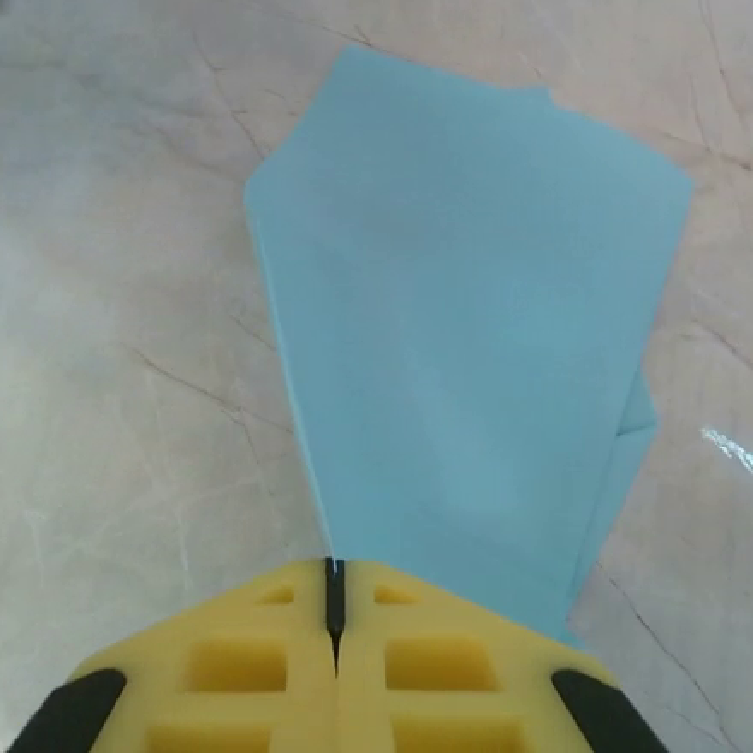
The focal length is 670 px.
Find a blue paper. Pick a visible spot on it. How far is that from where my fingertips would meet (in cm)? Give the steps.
Where the fingertips would meet: pixel (338, 598), depth ≈ 9.3 cm
Blue paper: pixel (466, 240), depth ≈ 14.9 cm
Forward = object depth − fingertip depth = 14.9 − 9.3 = 5.6 cm
Right of the fingertips ≈ 2.9 cm
Down from the fingertips ≈ -5.8 cm
Total distance = √(forward² + right² + down²) = √(5.6² + 2.9² + (-5.8)²) = 8.6 cm
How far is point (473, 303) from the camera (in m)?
0.143
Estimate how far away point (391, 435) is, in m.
0.133
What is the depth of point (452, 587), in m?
0.122
